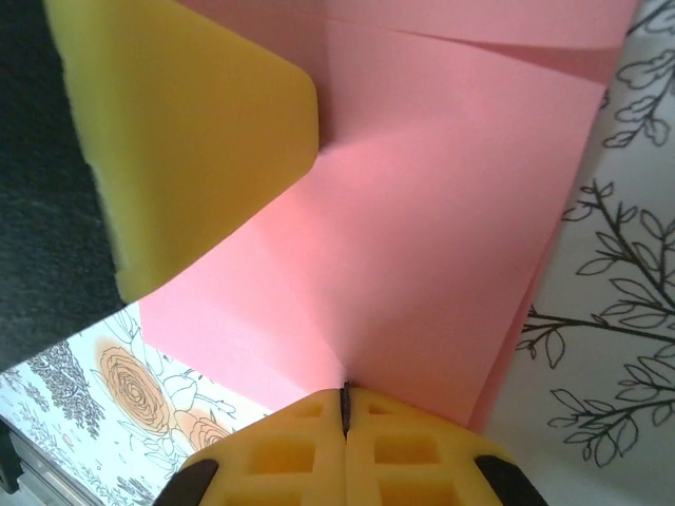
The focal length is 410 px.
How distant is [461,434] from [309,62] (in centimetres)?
6.8

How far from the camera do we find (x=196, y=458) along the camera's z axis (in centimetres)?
6.3

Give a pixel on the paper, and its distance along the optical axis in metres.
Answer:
(423, 264), 0.072 metres

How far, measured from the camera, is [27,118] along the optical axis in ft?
0.117

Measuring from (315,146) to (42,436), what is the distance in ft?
0.865

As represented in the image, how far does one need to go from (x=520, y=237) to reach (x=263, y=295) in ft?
0.187

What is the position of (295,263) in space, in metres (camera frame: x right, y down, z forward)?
(-0.009, 0.002, 0.087)

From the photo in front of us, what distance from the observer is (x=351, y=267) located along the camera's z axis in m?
0.080

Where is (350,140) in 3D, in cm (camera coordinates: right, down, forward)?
(0.2, -1.9, 7.0)

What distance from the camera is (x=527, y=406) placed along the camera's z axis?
0.237 ft

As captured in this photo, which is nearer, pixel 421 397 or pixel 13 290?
pixel 13 290

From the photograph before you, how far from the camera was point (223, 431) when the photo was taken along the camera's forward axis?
12.8 centimetres

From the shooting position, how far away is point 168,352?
0.126 metres

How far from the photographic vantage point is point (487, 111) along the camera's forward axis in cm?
5.8

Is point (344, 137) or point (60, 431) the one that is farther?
point (60, 431)

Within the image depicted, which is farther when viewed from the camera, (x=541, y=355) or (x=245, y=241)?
(x=245, y=241)

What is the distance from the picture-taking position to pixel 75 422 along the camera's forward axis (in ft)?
0.642
